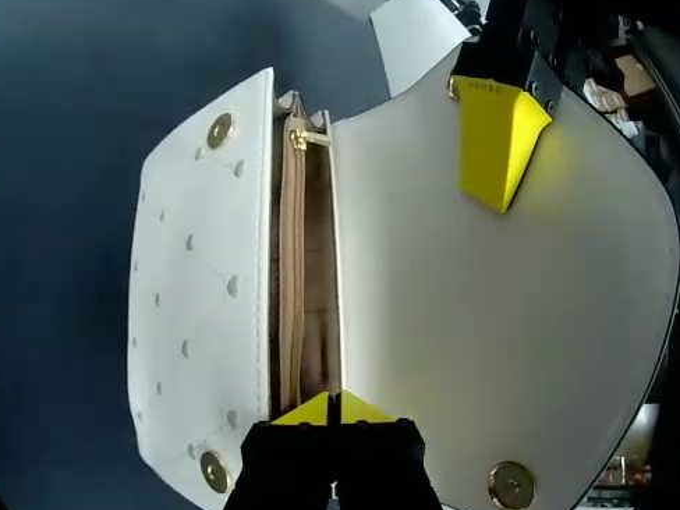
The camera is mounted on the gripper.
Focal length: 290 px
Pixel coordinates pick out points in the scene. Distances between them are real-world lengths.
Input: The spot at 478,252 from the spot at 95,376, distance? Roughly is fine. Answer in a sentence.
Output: The distance of the spot at 478,252 from the spot at 95,376 is about 237 mm.
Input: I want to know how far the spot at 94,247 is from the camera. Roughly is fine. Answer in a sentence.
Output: Seen from the camera, the spot at 94,247 lies at a depth of 155 mm.
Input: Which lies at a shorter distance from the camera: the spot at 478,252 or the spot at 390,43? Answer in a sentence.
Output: Comparing the spot at 478,252 and the spot at 390,43, the smaller distance from the camera belongs to the spot at 478,252.
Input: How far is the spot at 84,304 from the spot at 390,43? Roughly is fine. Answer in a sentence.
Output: In the real scene, the spot at 84,304 and the spot at 390,43 are separated by 583 mm, point to point.
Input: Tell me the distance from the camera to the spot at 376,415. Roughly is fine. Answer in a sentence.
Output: Along the camera's viewing axis, the spot at 376,415 is 82 mm out.
